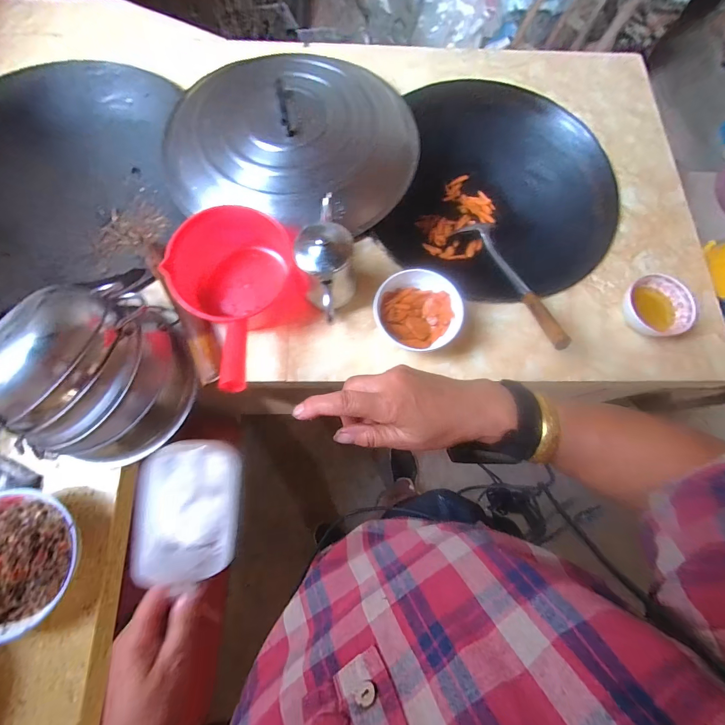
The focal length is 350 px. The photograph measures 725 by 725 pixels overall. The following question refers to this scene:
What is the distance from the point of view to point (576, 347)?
61.1cm

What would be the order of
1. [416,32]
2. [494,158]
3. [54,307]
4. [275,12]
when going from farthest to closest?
[416,32], [275,12], [494,158], [54,307]

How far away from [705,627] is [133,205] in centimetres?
114.4

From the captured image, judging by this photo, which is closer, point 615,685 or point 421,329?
point 615,685

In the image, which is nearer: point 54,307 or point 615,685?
point 615,685

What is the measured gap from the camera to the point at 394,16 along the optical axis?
1671 millimetres

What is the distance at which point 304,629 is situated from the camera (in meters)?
0.29

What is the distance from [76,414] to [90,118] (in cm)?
74.3

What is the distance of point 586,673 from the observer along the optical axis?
0.553 ft

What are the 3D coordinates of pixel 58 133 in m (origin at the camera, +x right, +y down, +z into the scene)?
(-0.692, -0.522, 0.799)

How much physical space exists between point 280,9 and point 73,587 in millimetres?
2100

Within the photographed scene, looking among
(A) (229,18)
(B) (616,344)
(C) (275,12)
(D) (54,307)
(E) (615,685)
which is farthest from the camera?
(C) (275,12)

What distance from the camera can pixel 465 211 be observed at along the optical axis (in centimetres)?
85.6

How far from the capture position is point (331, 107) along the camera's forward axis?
65.5 cm

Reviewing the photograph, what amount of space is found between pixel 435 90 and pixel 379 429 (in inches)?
34.85

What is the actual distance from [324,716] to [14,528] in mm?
546

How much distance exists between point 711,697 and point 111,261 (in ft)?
3.45

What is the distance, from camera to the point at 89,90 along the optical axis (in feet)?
2.58

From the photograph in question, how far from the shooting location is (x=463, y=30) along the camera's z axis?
5.365ft

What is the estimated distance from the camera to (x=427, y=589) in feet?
0.80

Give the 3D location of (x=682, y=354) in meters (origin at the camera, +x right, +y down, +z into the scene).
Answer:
(0.569, -0.014, 0.624)

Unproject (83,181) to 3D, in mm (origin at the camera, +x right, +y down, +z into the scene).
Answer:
(-667, -433, 838)

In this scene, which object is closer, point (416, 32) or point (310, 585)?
point (310, 585)
